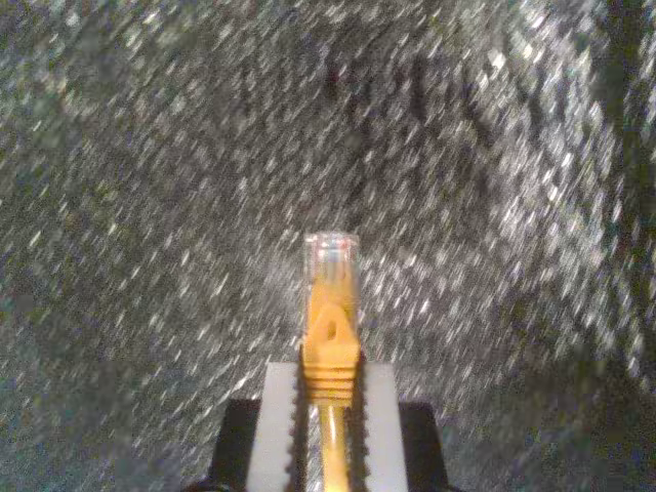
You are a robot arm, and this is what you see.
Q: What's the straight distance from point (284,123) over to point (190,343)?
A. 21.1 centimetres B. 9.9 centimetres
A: B
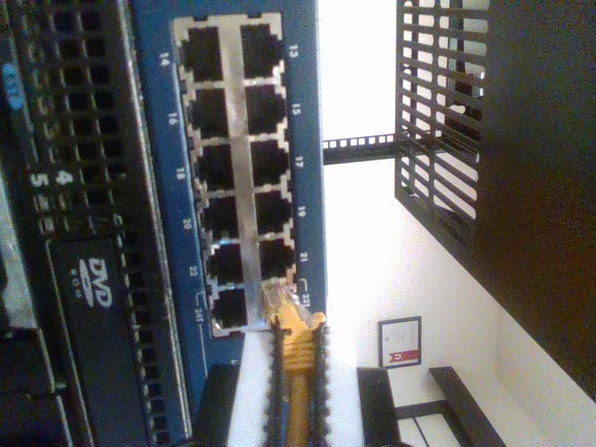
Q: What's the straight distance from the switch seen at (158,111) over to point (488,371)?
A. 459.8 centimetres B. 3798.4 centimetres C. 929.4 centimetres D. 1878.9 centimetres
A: A
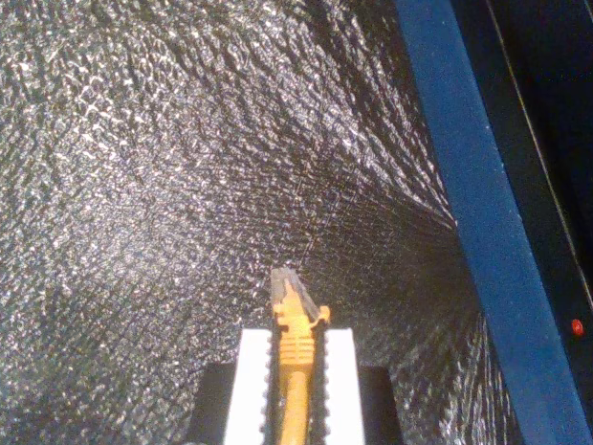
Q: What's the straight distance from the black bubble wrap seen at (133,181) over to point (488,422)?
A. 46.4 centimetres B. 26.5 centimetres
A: B
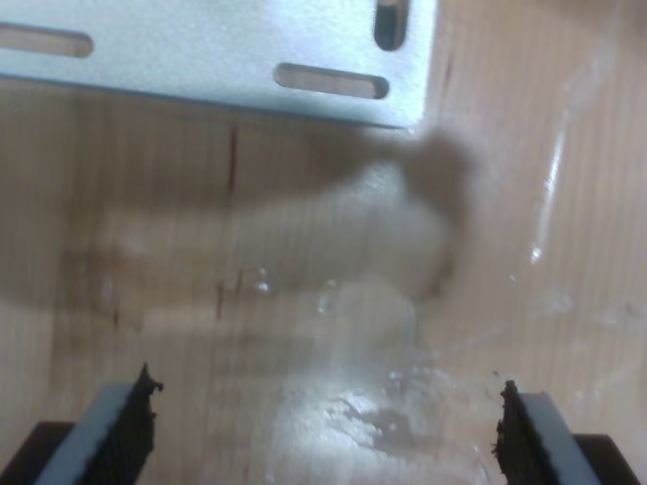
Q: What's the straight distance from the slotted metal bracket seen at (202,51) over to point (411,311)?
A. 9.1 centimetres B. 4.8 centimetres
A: A
